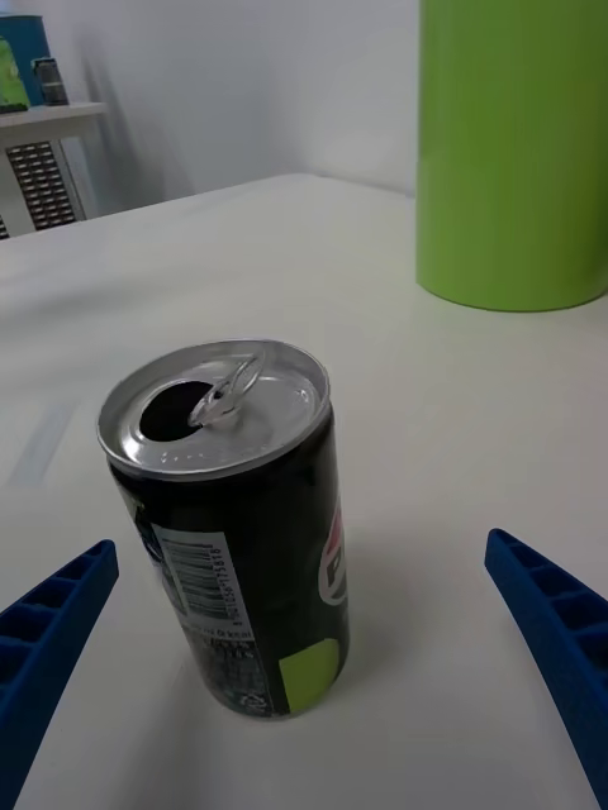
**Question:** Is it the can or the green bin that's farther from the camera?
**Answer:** The green bin

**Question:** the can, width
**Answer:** Roughly 1.9 inches

